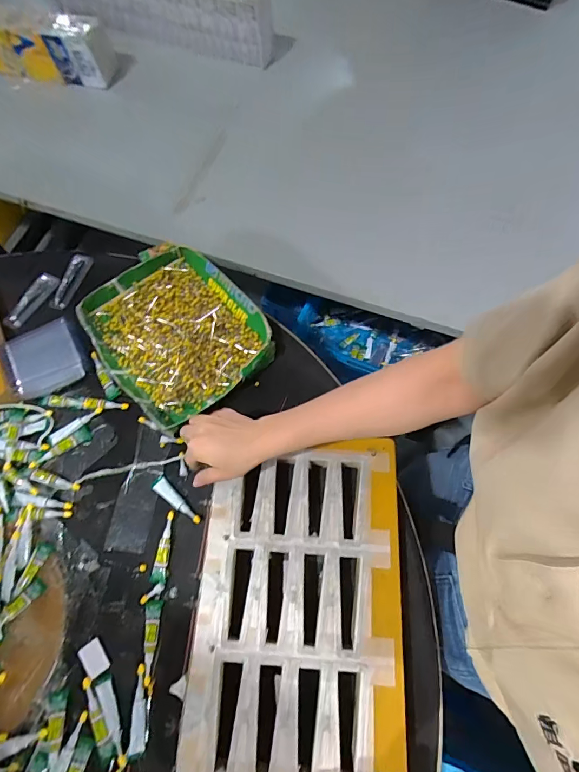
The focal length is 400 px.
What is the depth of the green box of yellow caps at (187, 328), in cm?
61.4
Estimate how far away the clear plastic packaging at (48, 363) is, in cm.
60.2
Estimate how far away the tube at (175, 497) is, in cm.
53.3
